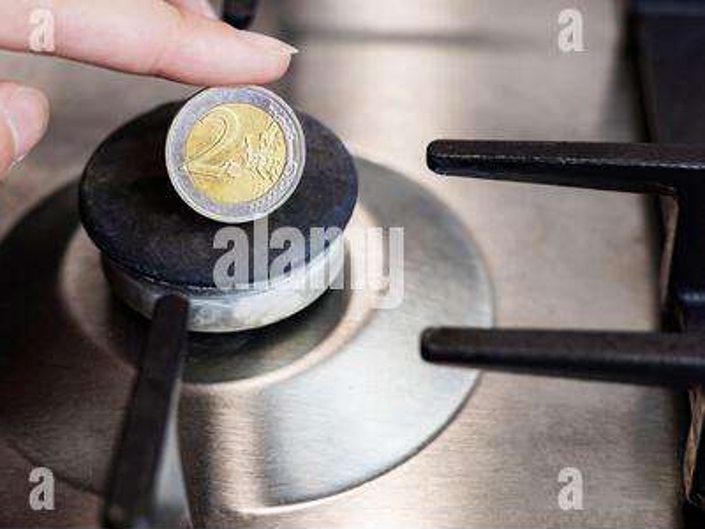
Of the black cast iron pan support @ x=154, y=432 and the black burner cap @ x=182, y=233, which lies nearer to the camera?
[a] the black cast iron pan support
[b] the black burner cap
[a] the black cast iron pan support
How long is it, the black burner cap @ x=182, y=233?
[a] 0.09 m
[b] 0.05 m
[b] 0.05 m
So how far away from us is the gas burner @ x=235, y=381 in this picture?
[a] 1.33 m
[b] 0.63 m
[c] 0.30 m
[c] 0.30 m
